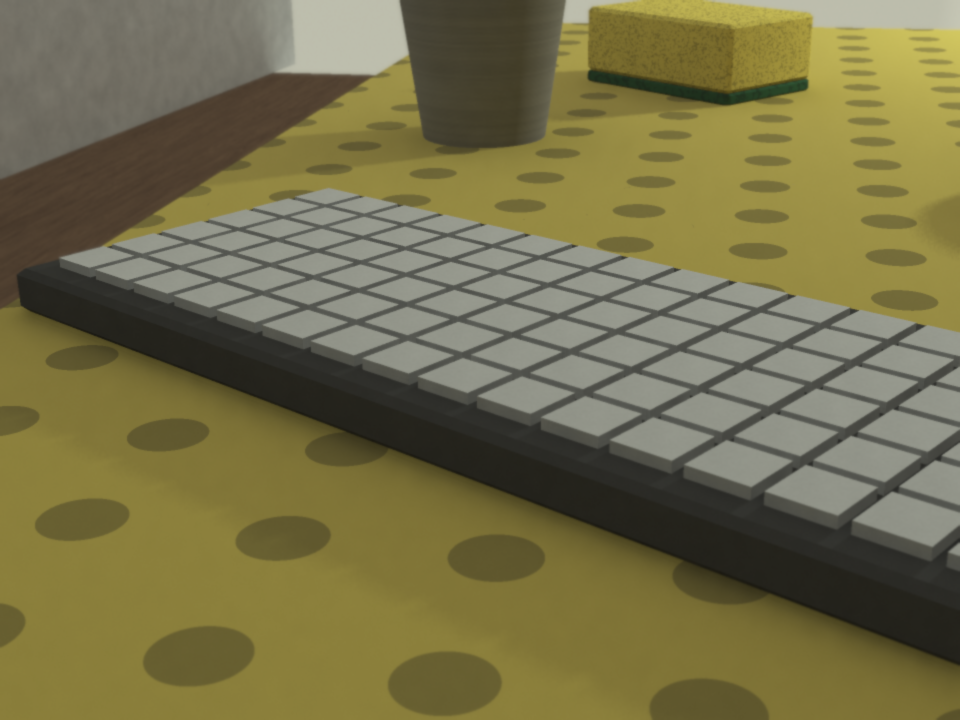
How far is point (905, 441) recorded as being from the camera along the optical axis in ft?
0.994

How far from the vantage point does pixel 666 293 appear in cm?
39.7

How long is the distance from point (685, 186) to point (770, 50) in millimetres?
198

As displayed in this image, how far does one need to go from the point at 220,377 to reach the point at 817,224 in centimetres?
24.6

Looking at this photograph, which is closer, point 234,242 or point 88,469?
point 88,469

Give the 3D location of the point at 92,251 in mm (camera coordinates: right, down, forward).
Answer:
(-120, -33, 442)

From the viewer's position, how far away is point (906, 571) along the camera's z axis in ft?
0.845

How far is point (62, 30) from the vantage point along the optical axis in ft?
13.527

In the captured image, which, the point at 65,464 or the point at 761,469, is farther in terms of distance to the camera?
the point at 65,464

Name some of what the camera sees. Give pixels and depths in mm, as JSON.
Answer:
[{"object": "keyboard", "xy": [575, 387], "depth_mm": 334}]

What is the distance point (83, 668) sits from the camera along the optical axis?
25.6cm

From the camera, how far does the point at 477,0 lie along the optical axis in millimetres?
615

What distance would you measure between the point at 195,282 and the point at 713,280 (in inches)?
5.84

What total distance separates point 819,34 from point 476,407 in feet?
2.318

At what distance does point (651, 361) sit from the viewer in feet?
1.154

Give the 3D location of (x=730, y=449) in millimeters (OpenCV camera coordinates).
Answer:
(53, 19, 300)

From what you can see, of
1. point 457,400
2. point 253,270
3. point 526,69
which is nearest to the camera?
point 457,400

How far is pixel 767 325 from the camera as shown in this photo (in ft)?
1.219
